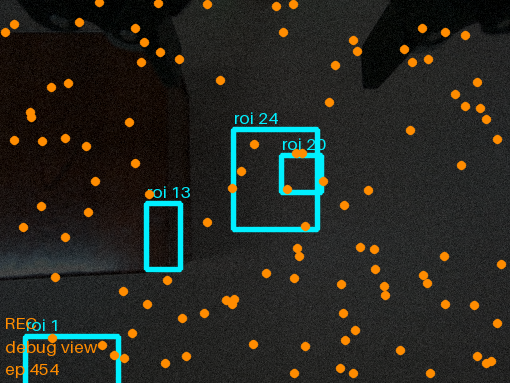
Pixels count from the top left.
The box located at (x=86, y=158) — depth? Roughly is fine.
41 centimetres
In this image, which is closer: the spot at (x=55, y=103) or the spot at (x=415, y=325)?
the spot at (x=55, y=103)
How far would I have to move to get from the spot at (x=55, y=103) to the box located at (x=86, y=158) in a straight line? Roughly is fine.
9 centimetres
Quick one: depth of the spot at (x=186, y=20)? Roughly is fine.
69 centimetres
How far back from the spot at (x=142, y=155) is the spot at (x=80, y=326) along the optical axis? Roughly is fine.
16 centimetres
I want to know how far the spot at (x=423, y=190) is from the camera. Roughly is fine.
66 centimetres
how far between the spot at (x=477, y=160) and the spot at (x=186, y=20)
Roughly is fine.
72 centimetres
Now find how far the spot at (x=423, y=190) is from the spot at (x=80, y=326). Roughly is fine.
74 centimetres
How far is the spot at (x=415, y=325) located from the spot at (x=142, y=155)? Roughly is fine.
60 centimetres
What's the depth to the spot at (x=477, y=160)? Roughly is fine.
68 centimetres
